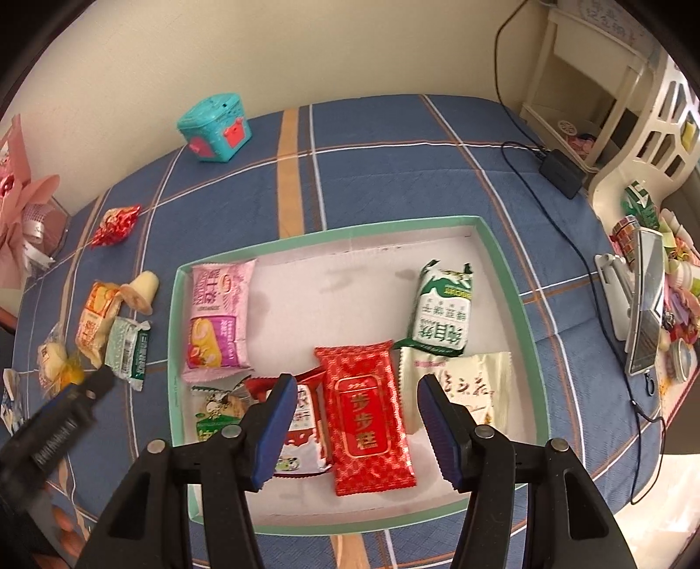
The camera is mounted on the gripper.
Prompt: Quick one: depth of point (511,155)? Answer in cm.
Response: Somewhere near 29.1 cm.

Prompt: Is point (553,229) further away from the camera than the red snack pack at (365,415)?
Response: Yes.

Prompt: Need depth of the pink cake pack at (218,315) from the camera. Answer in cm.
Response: I'd estimate 18.5 cm.

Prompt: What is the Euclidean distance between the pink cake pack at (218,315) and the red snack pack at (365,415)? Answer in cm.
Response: Straight line: 13.1 cm.

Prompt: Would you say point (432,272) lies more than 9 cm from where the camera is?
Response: Yes.

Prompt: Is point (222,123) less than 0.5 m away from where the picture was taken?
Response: Yes.

